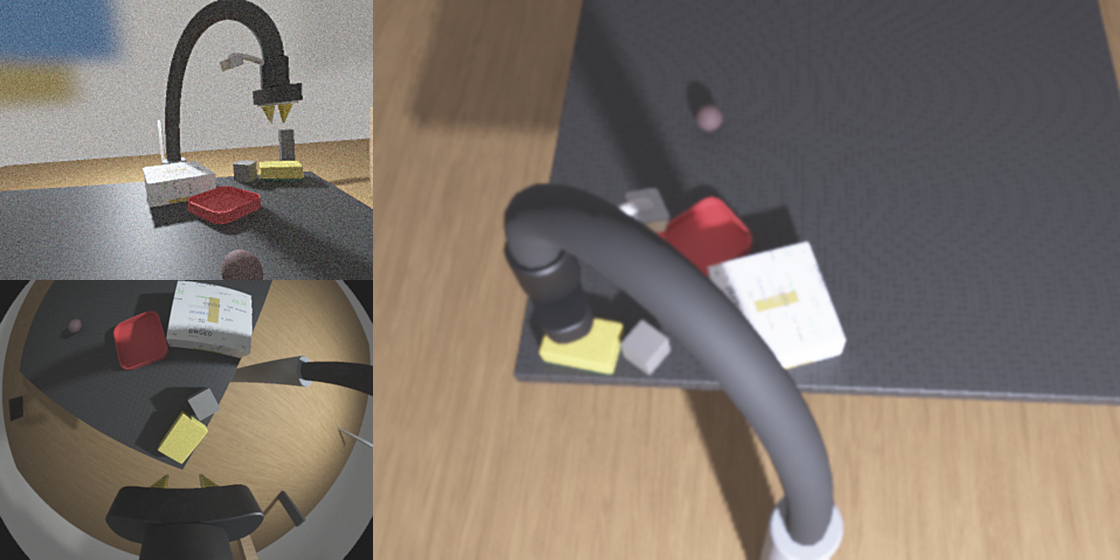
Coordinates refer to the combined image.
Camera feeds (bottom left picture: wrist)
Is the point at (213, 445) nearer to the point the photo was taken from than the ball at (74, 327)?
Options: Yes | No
No
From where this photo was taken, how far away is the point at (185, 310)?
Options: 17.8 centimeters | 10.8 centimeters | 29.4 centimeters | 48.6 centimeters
17.8 centimeters
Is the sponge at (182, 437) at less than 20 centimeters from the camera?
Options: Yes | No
No
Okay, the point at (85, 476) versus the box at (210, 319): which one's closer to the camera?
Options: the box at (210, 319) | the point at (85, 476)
the box at (210, 319)
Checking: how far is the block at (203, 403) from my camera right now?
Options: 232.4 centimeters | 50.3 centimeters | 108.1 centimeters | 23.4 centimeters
23.4 centimeters
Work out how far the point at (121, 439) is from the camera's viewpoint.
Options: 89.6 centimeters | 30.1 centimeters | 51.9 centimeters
30.1 centimeters
